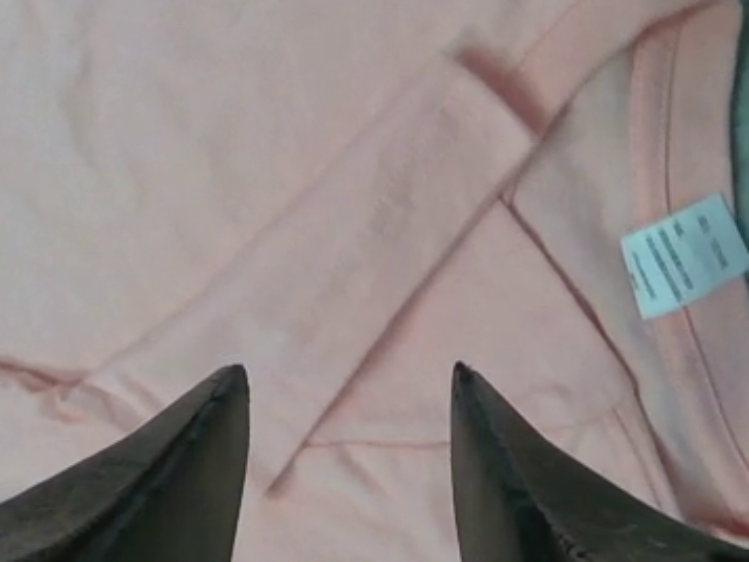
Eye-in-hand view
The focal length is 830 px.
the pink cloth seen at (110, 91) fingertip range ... 21.3cm
